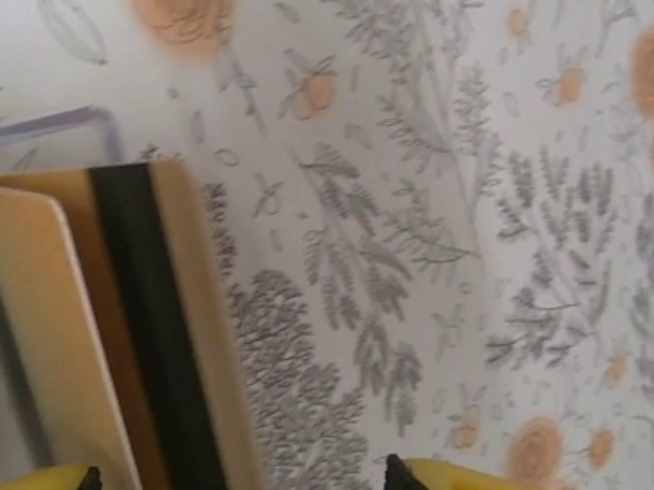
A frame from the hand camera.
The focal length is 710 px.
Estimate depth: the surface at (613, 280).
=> 33.5 cm
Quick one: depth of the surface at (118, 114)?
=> 16.6 cm
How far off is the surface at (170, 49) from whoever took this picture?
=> 17.3 cm
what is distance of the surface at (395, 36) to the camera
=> 22.4 cm
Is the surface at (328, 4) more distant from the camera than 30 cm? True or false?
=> false
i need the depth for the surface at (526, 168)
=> 28.0 cm
